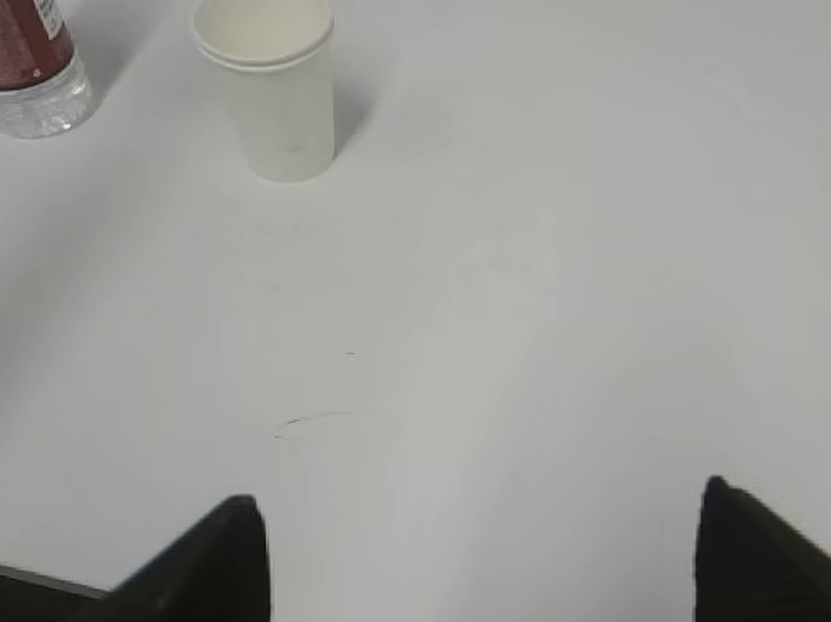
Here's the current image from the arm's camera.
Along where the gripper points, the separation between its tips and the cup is 34.6 centimetres.
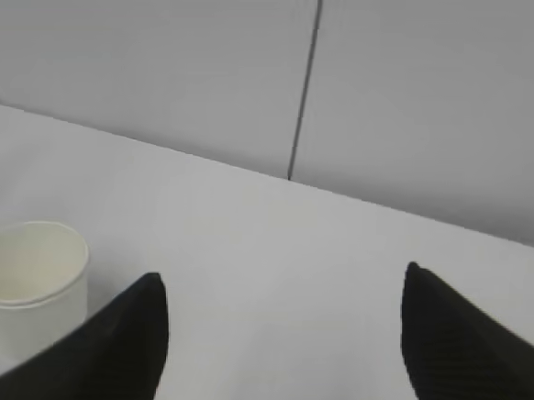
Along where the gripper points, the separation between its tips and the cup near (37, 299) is 12.9 centimetres.
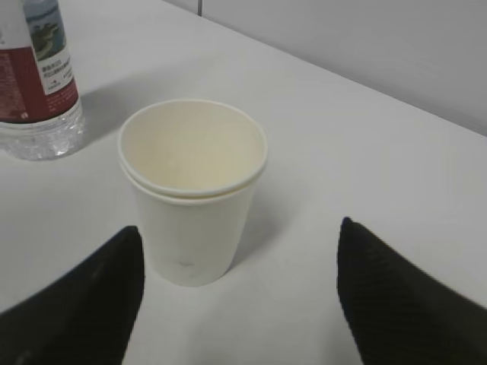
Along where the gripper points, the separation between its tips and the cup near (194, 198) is 4.2 centimetres.
